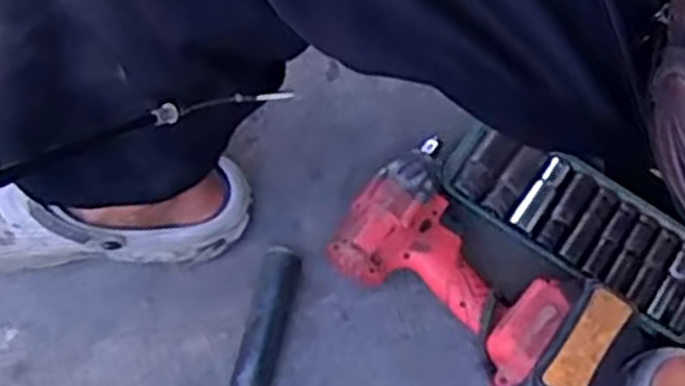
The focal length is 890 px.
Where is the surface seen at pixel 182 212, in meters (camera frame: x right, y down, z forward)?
(-0.133, 0.016, 0.747)

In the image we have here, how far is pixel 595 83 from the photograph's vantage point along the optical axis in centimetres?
44.6

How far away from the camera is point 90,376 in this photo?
769 millimetres

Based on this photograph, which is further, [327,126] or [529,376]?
[327,126]

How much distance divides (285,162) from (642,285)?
1.137 ft

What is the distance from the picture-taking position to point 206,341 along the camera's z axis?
78.0 centimetres

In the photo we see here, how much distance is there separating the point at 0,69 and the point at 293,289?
0.349 meters

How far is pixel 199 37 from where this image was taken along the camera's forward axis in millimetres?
417

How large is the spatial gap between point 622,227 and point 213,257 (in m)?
0.370

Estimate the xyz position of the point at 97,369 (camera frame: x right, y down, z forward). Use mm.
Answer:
(-209, 151, 770)

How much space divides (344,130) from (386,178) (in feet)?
0.336

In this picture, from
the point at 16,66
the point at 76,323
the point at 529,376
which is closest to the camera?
the point at 16,66

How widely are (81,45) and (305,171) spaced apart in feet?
1.183

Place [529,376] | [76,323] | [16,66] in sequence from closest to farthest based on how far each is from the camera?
[16,66] → [529,376] → [76,323]

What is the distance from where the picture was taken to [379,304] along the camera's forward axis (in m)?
0.789

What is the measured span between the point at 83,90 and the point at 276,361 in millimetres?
318

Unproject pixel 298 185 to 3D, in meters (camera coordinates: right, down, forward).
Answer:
(-0.042, -0.007, 0.834)

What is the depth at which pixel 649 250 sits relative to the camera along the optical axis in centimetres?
79.5

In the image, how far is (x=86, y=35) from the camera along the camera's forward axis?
1.621 ft

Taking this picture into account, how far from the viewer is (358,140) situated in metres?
0.858

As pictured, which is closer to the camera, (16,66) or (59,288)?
(16,66)

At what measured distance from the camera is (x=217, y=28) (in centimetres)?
41.8

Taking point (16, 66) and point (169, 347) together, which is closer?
point (16, 66)
